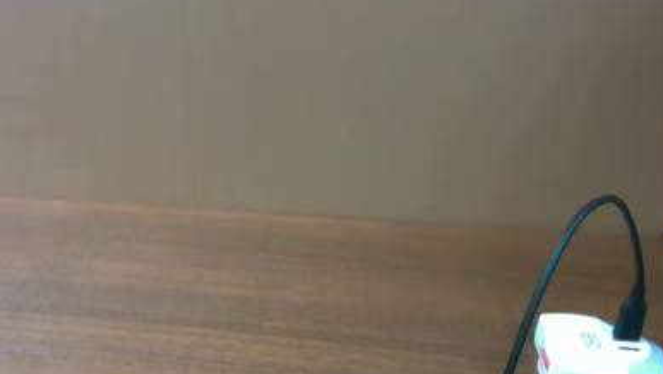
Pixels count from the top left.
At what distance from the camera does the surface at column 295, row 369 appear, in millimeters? 389 millimeters
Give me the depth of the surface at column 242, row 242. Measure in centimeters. 57.7 centimeters
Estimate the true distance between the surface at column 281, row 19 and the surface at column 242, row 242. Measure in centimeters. 23.1 centimeters
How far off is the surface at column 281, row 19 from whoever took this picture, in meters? 0.579 meters
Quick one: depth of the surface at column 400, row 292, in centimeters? 49.3 centimeters
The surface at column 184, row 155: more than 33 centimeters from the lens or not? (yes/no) yes
